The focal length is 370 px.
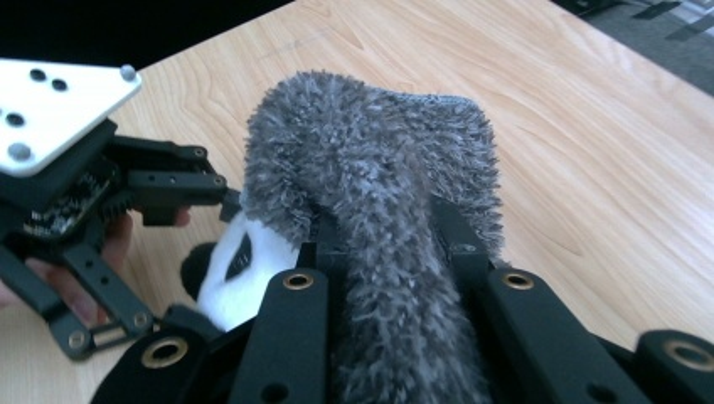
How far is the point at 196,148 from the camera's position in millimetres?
215

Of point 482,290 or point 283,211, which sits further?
point 283,211

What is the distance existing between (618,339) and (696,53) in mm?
1426

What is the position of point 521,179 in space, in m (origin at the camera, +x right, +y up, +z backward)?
(0.126, 0.017, -0.279)

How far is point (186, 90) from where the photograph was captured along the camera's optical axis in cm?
37.7

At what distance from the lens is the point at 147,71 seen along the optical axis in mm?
401

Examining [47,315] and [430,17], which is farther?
[430,17]

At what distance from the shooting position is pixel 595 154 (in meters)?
0.283

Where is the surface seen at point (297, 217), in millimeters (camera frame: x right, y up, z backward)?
(-17, -5, -106)

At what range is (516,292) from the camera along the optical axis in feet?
0.225

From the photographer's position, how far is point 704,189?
0.258m

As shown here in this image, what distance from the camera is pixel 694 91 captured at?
0.990ft

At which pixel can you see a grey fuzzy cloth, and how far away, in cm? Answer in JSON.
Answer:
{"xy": [371, 159], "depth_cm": 9.0}

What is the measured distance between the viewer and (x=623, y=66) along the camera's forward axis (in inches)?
12.77

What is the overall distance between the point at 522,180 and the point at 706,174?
0.128m

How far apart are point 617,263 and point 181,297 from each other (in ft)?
0.989

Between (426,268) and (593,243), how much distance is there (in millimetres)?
230

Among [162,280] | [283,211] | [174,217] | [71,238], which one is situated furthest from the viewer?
[162,280]
